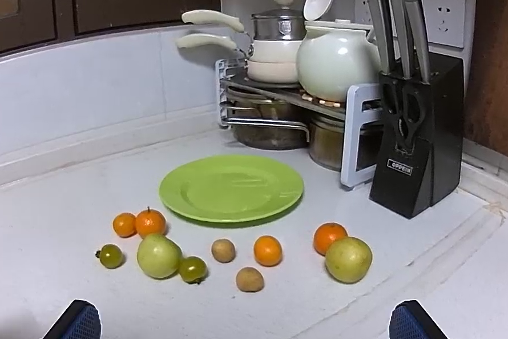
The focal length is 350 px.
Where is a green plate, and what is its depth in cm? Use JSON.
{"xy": [222, 189], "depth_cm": 55.5}
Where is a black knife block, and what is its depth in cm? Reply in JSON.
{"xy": [412, 179], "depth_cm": 45.2}
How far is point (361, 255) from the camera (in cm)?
34.4
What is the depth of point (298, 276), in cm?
37.8
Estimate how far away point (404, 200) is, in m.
0.469
